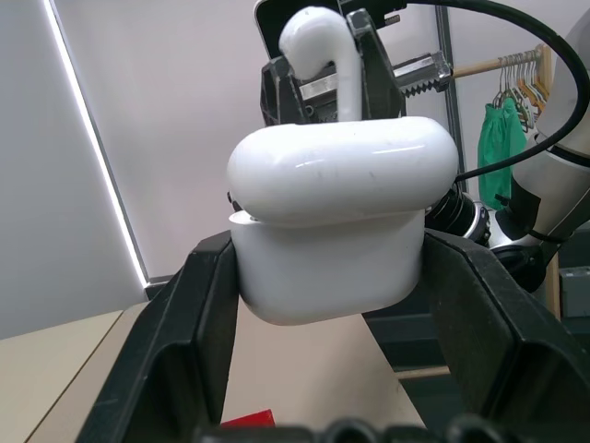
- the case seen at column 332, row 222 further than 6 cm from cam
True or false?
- True.
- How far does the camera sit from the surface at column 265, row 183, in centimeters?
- 7.0 cm.
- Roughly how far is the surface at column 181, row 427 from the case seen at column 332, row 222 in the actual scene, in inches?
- 2.0 in.
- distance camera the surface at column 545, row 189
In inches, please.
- 11.3 in.
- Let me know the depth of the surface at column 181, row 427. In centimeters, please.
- 6.5 cm.
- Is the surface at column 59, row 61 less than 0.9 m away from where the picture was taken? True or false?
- False.
